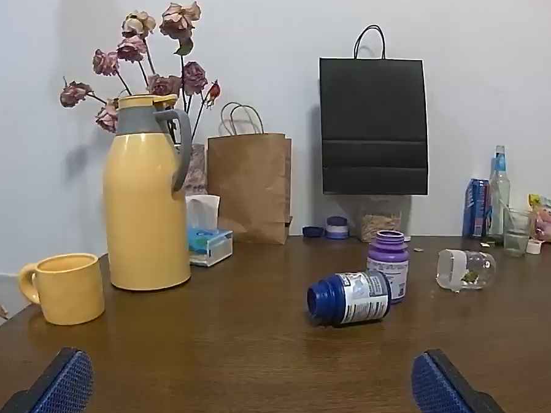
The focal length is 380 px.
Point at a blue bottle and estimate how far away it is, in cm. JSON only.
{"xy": [349, 299], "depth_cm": 43.7}
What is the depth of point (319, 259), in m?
0.77
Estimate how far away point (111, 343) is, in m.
0.42
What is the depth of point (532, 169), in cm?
90.0
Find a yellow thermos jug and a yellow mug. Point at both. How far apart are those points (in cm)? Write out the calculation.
Yellow thermos jug: at (146, 194), depth ≈ 55.1 cm
Yellow mug: at (67, 288), depth ≈ 44.5 cm
Gap in the image plane ≈ 15.4 cm
Depth gap = 55.1 − 44.5 = 10.6 cm
Straight-line distance = √(gap in the image plane² + depth gap²) = √(15.4² + 10.6²) = 18.7 cm
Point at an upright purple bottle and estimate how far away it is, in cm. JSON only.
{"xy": [389, 265], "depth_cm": 50.7}
